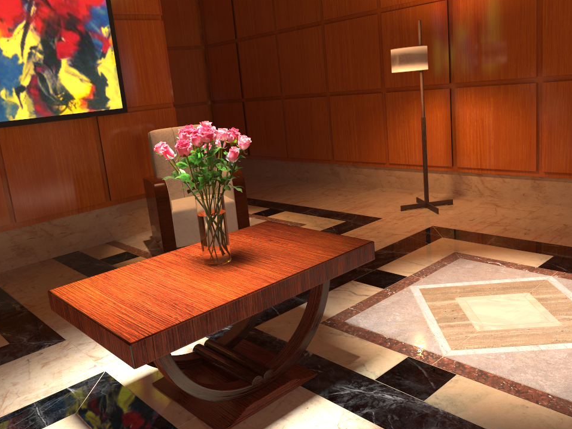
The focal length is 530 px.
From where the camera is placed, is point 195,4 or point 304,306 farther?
point 195,4

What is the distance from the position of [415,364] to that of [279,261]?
0.76 m

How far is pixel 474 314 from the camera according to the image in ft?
9.02

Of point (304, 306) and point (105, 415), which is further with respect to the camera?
point (304, 306)

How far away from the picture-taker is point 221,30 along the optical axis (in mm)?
7297

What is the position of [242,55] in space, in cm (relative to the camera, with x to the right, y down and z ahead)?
(-60, -215, 710)

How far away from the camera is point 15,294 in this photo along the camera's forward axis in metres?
3.68

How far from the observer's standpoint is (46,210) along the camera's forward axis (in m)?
4.35

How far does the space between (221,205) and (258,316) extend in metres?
0.70

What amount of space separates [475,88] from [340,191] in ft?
5.98

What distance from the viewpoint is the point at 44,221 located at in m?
4.37

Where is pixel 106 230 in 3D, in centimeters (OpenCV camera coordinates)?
(-162, 14, 475)

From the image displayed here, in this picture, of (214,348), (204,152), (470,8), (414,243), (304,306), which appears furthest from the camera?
(470,8)

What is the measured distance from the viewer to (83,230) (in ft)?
15.1

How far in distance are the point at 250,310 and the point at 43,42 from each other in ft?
10.8

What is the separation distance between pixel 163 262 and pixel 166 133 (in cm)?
240

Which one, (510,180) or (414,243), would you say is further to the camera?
(510,180)

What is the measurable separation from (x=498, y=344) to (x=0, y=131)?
375 cm

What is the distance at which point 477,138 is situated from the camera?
4915 millimetres

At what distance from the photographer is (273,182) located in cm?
686

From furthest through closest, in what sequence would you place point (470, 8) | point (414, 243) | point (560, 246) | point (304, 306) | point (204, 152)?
point (470, 8)
point (414, 243)
point (560, 246)
point (304, 306)
point (204, 152)

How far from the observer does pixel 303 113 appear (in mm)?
6500

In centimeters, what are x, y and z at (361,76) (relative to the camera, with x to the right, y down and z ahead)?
(82, -150, 572)
